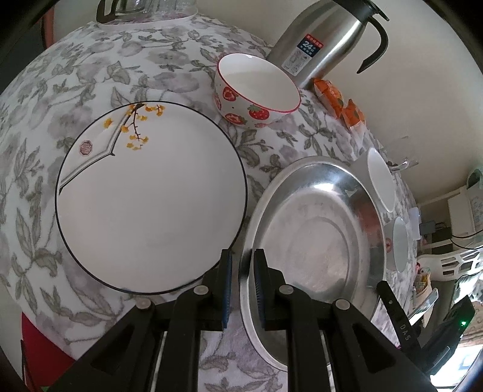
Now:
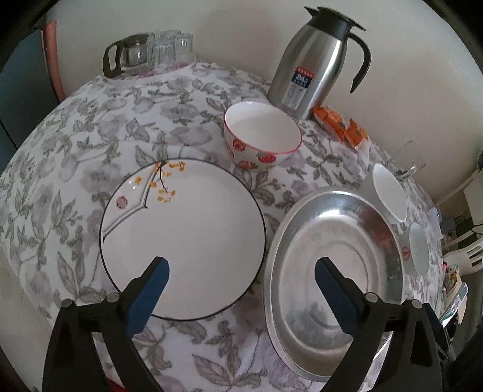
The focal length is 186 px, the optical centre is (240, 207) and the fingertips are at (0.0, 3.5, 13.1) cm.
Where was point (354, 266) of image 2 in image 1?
[337, 247]
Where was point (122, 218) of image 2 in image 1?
[84, 166]
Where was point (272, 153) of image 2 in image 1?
[265, 109]
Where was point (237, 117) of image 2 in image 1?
[232, 68]
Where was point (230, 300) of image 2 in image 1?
[199, 273]
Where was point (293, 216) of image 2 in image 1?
[282, 180]
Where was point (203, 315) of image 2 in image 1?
[166, 289]
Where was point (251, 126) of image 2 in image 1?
[246, 79]
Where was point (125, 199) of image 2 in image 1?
[91, 144]
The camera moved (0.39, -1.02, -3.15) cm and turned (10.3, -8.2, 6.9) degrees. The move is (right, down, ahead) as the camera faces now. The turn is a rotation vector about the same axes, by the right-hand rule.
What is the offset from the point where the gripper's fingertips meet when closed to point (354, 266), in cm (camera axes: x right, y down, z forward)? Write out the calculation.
In image 1: (337, 247)
Lens distortion: too large to triangulate
Depth by eye: about 20.9 cm
Right of the camera: about 15.4 cm
Down from the camera: about 8.0 cm
Offset = (right, down, depth) - fingertips = (15.4, 8.0, 20.9) - (0.0, 3.5, 13.1) = (15.4, 4.5, 7.8) cm
If I closed now, would that point be between the fingertips? no
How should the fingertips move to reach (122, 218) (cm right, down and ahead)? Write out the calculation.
In image 1: (84, 166)
Lens distortion: too large to triangulate
Depth by eye: about 18.6 cm
Right of the camera: about -13.9 cm
Down from the camera: about 1.3 cm
Offset = (right, down, depth) - fingertips = (-13.9, 1.3, 18.6) - (0.0, 3.5, 13.1) = (-13.9, -2.2, 5.5) cm
If I closed now, would that point be between the fingertips? no
